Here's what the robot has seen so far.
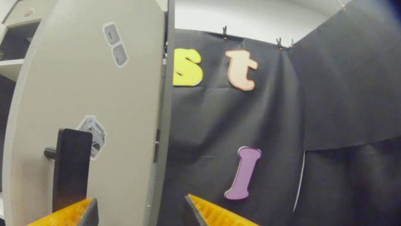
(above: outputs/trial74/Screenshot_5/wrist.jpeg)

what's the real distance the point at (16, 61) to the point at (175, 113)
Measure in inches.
33.1

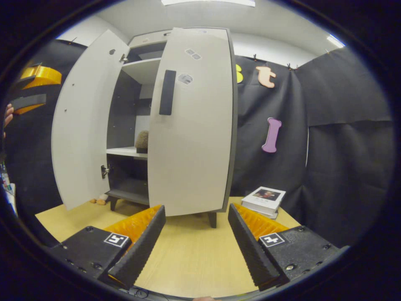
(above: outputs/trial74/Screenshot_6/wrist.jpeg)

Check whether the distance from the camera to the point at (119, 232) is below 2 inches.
nope

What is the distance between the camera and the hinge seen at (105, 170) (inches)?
20.5

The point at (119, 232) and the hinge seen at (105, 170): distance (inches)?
23.2

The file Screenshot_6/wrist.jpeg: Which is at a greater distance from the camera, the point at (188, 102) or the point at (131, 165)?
point at (131, 165)

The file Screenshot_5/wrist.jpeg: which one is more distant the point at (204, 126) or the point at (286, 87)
point at (286, 87)

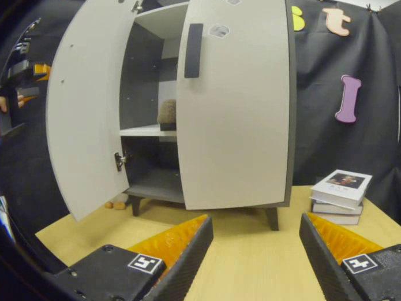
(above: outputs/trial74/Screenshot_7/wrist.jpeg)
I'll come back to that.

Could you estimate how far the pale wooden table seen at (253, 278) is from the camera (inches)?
15.4

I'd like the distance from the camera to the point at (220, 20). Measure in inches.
15.8

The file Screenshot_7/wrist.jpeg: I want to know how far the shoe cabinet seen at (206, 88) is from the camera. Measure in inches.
17.8

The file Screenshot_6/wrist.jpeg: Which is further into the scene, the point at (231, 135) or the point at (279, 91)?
point at (279, 91)

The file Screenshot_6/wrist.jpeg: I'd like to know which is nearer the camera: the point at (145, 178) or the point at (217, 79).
point at (217, 79)

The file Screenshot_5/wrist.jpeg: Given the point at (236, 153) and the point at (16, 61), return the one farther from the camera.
point at (236, 153)

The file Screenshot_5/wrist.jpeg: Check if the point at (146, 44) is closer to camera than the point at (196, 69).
yep

